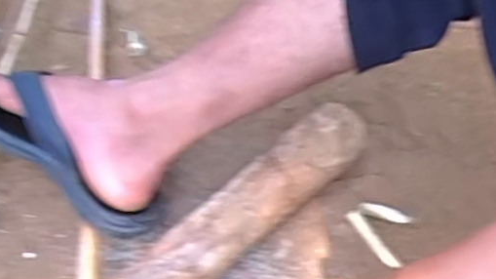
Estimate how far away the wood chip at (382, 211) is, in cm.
63.3
